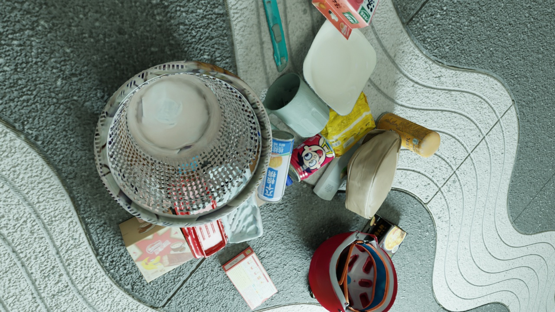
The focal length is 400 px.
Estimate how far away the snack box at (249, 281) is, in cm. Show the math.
Opposite edges: (235, 256), (266, 300)
Actual span across the line of sight ≈ 12.3 cm
Apparent span = √((266 − 235)² + (300 − 256)²) = 54 px
Depth = focal length × actual span ÷ apparent span = 400 × 12.3 ÷ 54 = 91.1 cm
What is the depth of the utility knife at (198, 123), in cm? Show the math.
Opposite edges: (198, 80), (198, 169)
Actual span across the line of sight ≈ 15.8 cm
Apparent span = 169 − 80 = 89 px
Depth = focal length × actual span ÷ apparent span = 400 × 15.8 ÷ 89 = 71.0 cm
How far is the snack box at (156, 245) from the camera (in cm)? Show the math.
Opposite edges: (133, 217), (163, 274)
Actual span across the line of sight ≈ 11.8 cm
Apparent span = √((163 − 133)² + (274 − 217)²) = 64 px
Depth = focal length × actual span ÷ apparent span = 400 × 11.8 ÷ 64 = 73.8 cm
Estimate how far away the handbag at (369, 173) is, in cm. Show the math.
Opposite edges: (383, 129), (359, 215)
Actual span across the line of sight ≈ 19.9 cm
Apparent span = √((383 − 359)² + (215 − 129)²) = 89 px
Depth = focal length × actual span ÷ apparent span = 400 × 19.9 ÷ 89 = 89.4 cm
